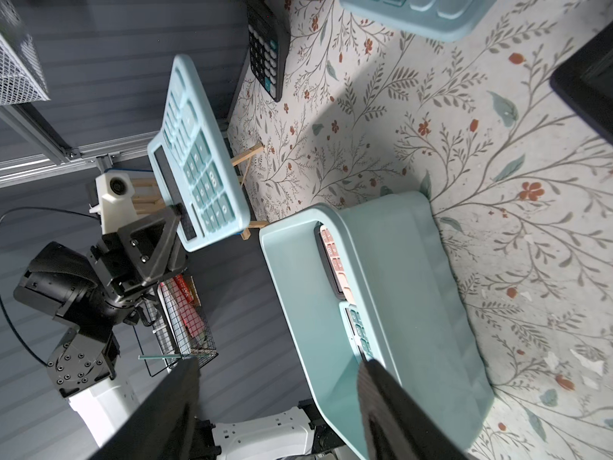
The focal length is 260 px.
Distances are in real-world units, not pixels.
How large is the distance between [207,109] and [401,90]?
0.220 m

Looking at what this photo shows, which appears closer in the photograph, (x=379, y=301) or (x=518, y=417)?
(x=379, y=301)

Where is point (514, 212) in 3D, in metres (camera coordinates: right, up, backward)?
(0.180, 0.015, -0.246)

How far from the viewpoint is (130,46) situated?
1.401ft

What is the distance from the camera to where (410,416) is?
6.8 cm

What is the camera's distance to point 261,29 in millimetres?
425

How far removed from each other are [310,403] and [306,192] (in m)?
0.421

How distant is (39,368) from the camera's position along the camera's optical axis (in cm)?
57.1

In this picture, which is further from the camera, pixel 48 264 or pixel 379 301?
pixel 48 264

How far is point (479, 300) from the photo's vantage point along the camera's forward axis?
300mm

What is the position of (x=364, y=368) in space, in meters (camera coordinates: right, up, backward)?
(0.019, -0.044, -0.091)

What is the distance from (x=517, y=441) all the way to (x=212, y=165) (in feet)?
1.392

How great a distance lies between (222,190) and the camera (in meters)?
0.180

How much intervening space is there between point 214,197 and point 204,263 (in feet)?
2.122

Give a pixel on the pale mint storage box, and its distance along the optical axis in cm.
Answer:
(401, 299), 25.4 cm

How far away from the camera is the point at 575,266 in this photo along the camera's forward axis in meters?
0.225

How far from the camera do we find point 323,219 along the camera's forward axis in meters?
0.229

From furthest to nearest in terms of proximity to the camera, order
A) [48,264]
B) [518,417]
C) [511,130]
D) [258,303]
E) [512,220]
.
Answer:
[258,303] → [518,417] → [48,264] → [512,220] → [511,130]
